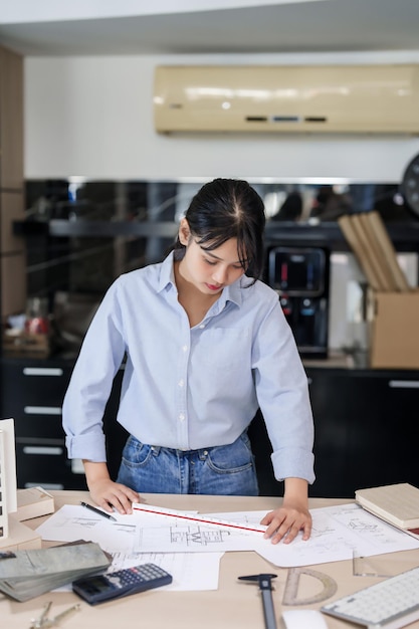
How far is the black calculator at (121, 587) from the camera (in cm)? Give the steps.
Endpoints: (75, 594), (169, 573)
Physical size ~ 16.3 cm
Size in pixels = sqrt((169 - 75)**2 + (594 - 573)**2) = 96 px
Focal length ~ 790 px
Depth = focal length * physical size / size in pixels = 790 * 16.3 / 96 = 134.1 cm
